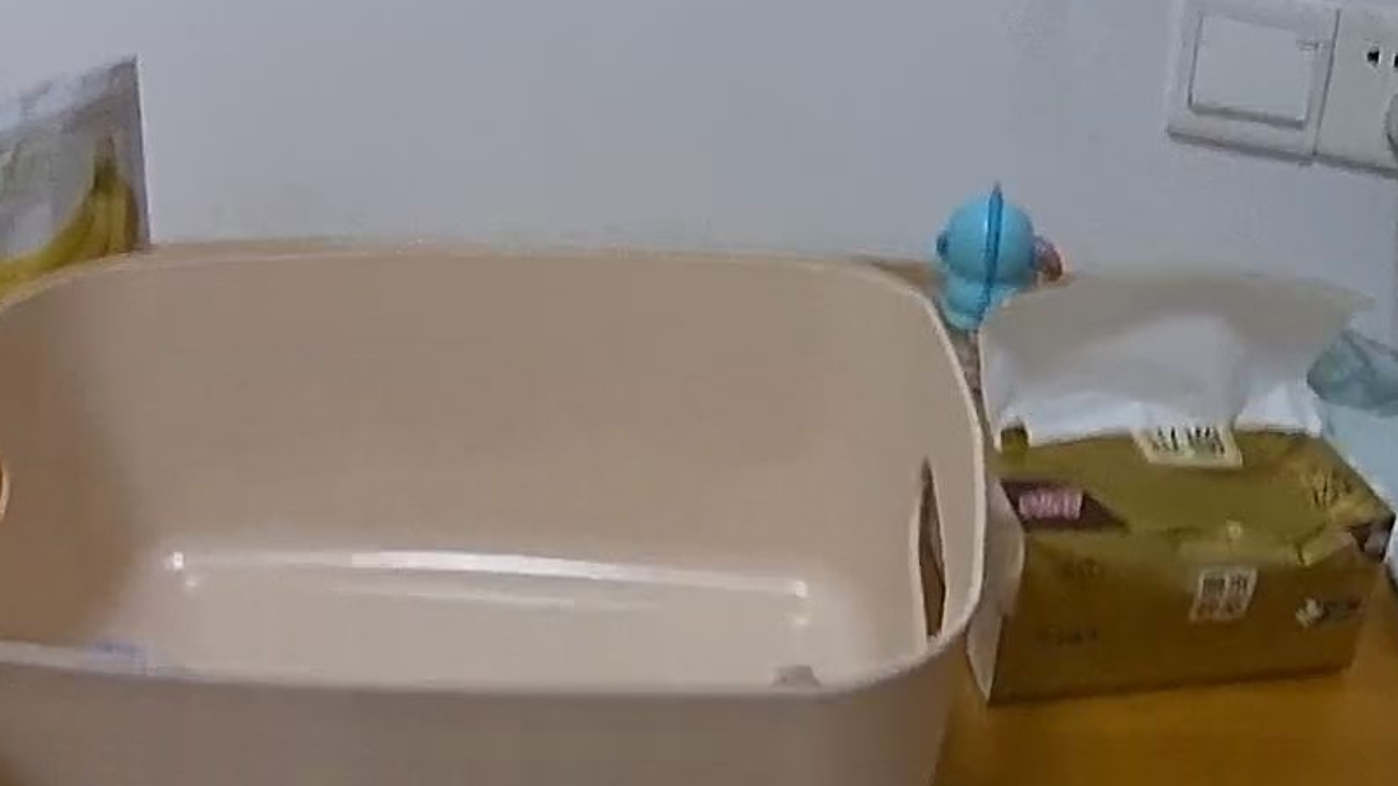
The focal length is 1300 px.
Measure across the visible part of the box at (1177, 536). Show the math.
True span ≈ 8.2 cm
Edges: (1173, 427), (1184, 684)
Span in pixels = √((1184 − 1173)² + (684 − 427)²) = 257 px
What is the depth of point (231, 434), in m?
0.423
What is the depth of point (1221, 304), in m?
0.381
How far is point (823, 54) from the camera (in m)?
0.646
